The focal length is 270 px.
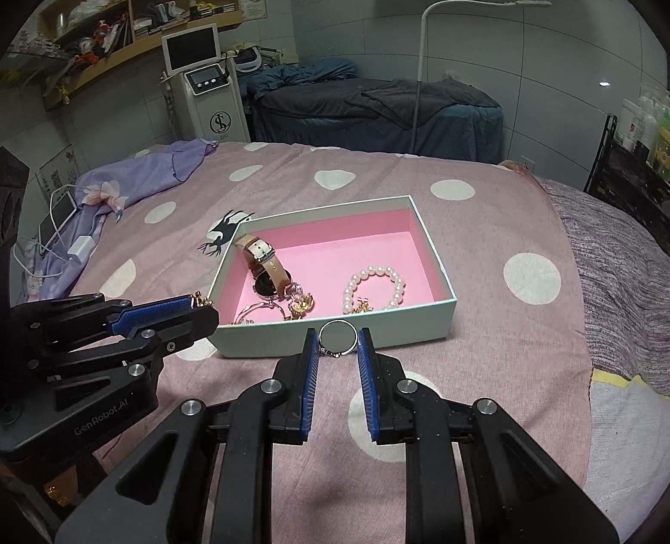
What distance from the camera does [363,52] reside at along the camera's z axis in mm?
1408

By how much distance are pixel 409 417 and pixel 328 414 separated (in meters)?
0.120

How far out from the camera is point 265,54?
1.815 metres

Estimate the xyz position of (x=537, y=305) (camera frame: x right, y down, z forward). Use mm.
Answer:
(189, 32, 193)

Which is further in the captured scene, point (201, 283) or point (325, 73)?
point (325, 73)

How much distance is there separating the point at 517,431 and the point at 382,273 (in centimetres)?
21.3

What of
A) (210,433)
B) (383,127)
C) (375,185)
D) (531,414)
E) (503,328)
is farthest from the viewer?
(383,127)

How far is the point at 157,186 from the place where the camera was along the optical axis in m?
0.473

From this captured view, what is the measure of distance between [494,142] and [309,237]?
993 millimetres

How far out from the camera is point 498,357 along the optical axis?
0.172m

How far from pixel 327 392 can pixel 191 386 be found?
12.4 centimetres

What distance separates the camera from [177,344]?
4.25 inches

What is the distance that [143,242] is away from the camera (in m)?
0.357

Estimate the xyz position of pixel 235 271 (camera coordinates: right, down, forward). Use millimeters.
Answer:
(-106, 0, 266)

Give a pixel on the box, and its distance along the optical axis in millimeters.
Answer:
[402,330], 184 millimeters

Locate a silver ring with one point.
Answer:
[333, 353]

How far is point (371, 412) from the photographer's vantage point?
0.073 metres

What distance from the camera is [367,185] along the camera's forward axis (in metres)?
0.395

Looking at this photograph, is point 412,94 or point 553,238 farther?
point 412,94
